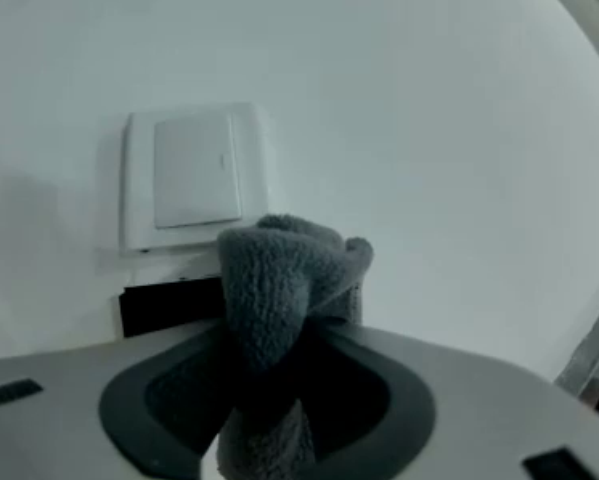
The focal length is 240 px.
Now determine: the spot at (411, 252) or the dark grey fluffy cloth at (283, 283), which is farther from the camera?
The spot at (411, 252).
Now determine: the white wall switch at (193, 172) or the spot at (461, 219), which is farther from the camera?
The spot at (461, 219).
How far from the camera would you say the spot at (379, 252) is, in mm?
~125 millimetres.
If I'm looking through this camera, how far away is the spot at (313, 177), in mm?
~121 millimetres.
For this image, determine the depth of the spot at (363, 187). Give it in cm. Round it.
~13 centimetres.
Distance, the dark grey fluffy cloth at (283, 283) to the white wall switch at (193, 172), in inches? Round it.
~3 inches.
